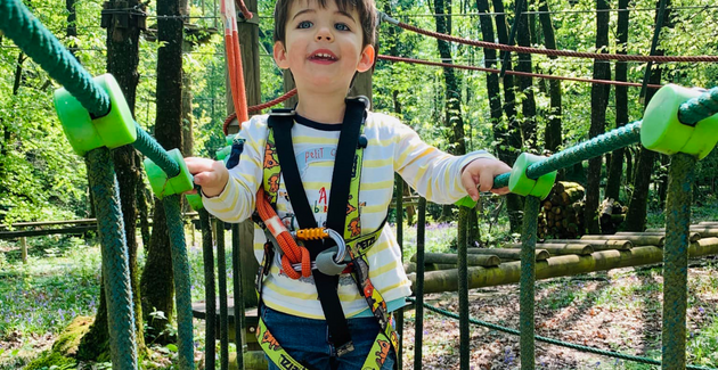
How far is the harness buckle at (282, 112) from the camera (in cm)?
166.4
